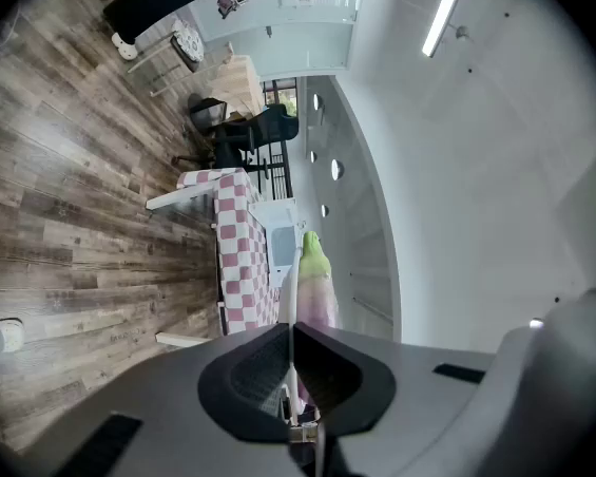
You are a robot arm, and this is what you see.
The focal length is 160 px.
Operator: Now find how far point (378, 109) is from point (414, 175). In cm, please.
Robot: 135 centimeters.
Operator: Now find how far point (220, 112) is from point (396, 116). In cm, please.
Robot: 293 centimeters.
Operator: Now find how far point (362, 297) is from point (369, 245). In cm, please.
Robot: 184 centimeters.
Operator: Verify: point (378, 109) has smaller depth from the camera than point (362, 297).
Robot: Yes.
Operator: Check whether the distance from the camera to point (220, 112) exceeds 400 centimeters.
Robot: No.
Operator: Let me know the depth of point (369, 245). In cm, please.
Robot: 455 centimeters.
